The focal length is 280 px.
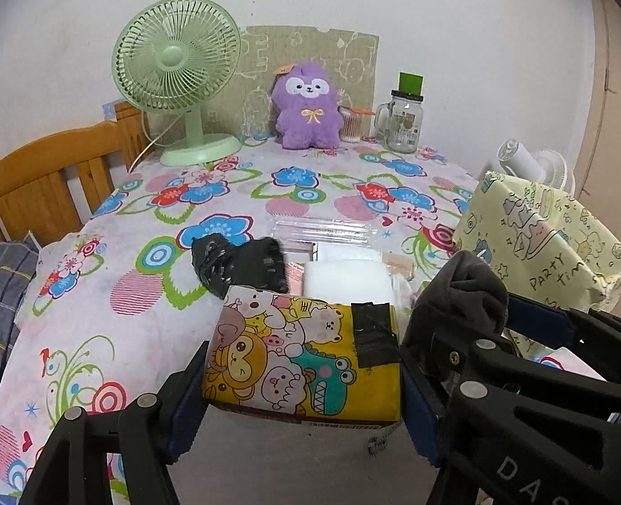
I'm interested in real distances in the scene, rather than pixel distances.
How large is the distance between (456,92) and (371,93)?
0.893 ft

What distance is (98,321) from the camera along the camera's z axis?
0.593 feet

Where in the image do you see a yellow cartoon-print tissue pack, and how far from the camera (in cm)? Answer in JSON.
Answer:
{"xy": [299, 355], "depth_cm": 9.5}

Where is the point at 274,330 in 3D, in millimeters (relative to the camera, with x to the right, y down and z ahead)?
(-14, 30, 103)

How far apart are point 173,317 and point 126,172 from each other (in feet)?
1.975

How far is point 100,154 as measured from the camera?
516 millimetres

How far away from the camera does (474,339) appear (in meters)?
0.083

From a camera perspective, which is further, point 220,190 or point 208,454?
point 220,190

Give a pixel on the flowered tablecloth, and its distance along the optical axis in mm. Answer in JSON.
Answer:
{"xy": [119, 319], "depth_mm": 186}

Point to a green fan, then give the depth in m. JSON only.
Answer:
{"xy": [177, 67], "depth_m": 0.318}

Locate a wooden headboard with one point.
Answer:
[29,193]

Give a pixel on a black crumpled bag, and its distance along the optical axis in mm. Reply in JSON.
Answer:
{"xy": [240, 265], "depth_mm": 176}

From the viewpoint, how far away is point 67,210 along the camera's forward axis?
0.577 metres

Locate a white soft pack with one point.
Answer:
[348,274]

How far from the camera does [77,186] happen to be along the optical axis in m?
0.556

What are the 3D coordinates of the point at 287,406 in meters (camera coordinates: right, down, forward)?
(-0.007, 0.052, 0.084)

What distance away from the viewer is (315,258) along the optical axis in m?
0.237

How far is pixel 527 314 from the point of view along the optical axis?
107 mm

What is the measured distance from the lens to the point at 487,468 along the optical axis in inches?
1.46

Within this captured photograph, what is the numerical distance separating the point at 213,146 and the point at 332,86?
287mm

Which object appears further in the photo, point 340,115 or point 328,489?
point 340,115

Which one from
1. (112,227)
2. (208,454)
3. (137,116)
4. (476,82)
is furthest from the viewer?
(476,82)

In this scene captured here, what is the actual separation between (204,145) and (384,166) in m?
0.352
